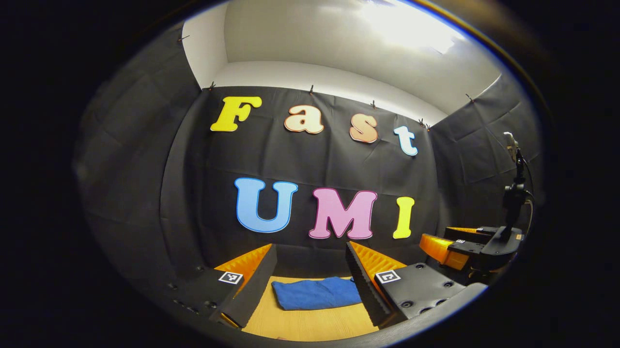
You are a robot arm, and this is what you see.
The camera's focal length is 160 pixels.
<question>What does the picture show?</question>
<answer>A fisheye view from a gripper shows a folded blue cloth on a light wooden surface, with colorful letters spelling "Fast UMI" on a black backdrop and another orange and black device at the right.</answer>
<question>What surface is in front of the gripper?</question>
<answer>It is a light, yellowish wooden tabletop.</answer>
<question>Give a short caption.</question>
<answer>Gripper facing a folded blue cloth</answer>
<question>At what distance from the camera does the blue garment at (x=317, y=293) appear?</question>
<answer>I'd estimate 557 mm.</answer>
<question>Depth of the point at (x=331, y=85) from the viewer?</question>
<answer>Its depth is about 1275 mm.</answer>
